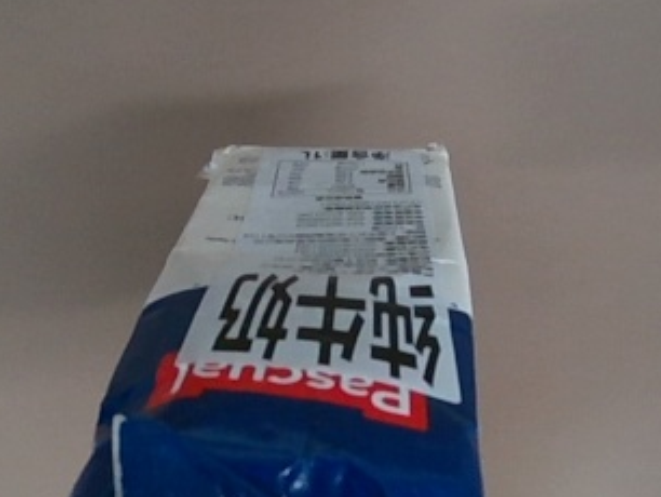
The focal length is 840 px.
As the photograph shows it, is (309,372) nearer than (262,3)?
Yes

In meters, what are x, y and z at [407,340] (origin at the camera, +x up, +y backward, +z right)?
(-0.017, -0.153, 0.014)

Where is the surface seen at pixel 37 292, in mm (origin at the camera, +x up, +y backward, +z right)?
(-26, -479, -168)

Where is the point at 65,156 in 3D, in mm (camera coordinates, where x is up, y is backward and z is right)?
(47, -439, -138)

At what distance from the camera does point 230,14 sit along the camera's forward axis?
402 mm

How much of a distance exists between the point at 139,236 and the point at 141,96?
0.080 m

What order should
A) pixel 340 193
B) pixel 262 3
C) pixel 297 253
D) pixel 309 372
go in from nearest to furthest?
pixel 309 372 < pixel 297 253 < pixel 340 193 < pixel 262 3

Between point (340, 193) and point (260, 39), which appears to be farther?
point (260, 39)

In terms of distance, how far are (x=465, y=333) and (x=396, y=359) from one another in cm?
1.8

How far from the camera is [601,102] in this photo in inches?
16.38

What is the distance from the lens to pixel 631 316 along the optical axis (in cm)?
47.5

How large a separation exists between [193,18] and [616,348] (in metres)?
0.298

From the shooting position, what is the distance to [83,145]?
43.6 cm

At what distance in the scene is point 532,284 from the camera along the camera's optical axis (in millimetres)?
466

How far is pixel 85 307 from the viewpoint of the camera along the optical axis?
19.03 inches

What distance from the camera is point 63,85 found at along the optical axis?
0.421 metres

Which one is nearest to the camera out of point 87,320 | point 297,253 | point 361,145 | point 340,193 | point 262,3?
point 297,253

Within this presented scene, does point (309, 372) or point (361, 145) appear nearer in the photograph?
point (309, 372)

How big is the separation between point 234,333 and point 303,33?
28.0 centimetres

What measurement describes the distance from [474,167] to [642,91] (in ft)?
0.291

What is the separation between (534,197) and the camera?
1.447 feet

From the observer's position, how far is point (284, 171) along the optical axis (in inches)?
9.92

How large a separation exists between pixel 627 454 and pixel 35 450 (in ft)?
1.254
